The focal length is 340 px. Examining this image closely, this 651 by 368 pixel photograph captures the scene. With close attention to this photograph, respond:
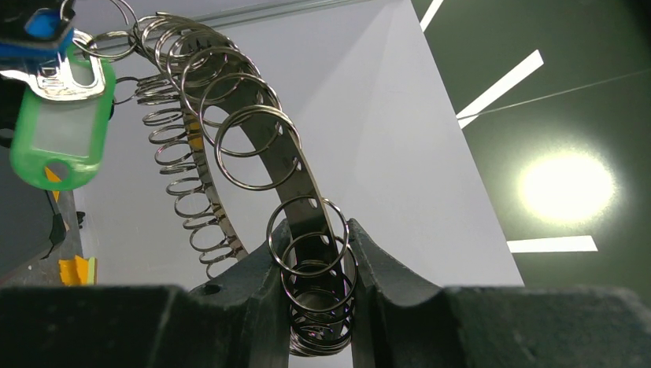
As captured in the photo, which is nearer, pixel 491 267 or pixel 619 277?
pixel 491 267

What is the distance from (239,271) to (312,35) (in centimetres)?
91.7

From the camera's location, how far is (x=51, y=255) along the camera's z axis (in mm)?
607

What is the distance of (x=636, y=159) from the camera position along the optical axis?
2.07 metres

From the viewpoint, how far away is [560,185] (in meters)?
1.93

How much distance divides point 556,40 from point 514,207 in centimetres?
112.8

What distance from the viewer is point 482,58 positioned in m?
2.21

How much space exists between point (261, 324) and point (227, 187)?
765 mm

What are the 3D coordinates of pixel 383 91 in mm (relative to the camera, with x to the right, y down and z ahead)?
(152, -241, 889)

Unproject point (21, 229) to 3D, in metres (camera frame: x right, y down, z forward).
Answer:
(-0.382, 0.057, 0.422)

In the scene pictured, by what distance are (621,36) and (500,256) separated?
7.630ft

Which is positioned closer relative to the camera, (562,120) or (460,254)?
(460,254)

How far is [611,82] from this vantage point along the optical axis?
2144mm

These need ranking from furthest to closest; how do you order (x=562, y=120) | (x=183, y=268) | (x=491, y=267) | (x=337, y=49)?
(x=562, y=120)
(x=337, y=49)
(x=491, y=267)
(x=183, y=268)

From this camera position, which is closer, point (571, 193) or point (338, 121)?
point (338, 121)

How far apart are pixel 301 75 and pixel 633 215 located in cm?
225.4

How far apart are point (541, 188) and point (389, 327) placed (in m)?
2.28

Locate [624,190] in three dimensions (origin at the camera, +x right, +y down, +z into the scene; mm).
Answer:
(1798, 40, 2037)

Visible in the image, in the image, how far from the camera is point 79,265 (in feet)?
2.07

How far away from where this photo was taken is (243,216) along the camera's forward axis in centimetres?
78.8

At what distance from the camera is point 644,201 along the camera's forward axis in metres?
2.02

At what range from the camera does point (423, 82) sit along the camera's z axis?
0.91 meters

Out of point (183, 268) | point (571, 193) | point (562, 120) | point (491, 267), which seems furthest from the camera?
point (562, 120)
